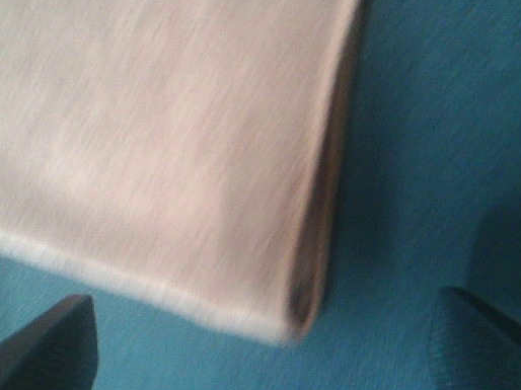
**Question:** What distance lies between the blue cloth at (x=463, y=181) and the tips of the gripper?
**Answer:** 6.1 centimeters in a straight line.

